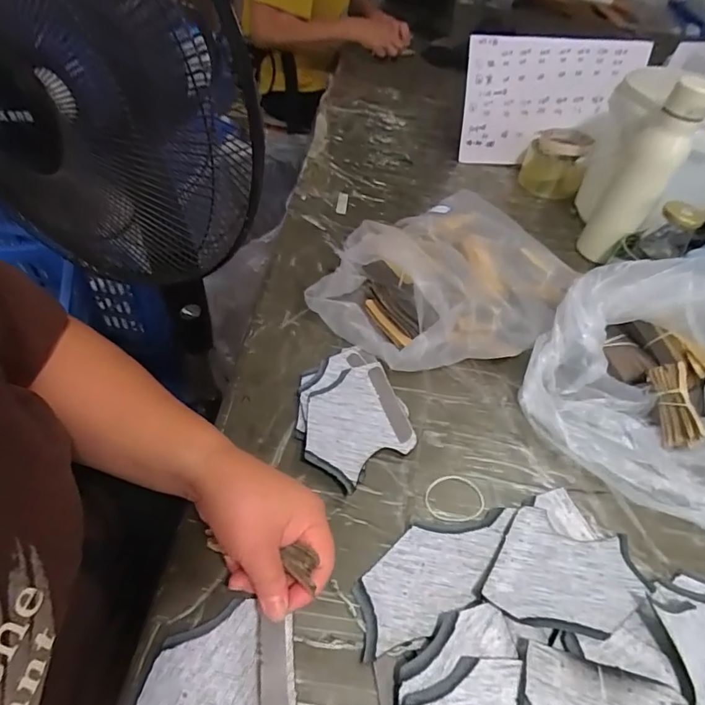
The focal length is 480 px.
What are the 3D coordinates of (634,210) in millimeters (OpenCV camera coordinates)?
(391, -196, 670)

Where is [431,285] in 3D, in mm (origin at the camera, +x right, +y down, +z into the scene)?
(84, -71, 514)

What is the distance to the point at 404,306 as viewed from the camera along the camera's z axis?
1.877 ft

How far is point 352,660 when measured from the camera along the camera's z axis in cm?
34.0

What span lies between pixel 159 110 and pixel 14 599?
397 mm

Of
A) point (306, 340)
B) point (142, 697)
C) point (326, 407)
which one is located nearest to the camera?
point (142, 697)

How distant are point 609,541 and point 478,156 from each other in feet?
2.32

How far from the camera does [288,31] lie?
1083mm

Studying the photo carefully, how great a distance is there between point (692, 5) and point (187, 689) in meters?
2.27

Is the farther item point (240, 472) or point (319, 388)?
point (319, 388)

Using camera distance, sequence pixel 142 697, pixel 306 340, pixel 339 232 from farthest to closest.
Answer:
pixel 339 232
pixel 306 340
pixel 142 697

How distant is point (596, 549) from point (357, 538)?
8.07 inches

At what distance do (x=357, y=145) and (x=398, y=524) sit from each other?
0.69 m

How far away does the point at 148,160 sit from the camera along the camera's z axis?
0.46m

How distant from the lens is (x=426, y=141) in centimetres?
92.9

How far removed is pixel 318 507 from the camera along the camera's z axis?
0.34 m

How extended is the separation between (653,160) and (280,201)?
93.2 cm

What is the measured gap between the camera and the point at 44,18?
0.38 meters

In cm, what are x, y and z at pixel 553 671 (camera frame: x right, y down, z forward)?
(13.5, 21.4, 32.5)

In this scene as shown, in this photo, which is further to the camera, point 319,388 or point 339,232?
point 339,232

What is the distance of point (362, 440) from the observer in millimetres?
456

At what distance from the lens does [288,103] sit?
122.4 centimetres
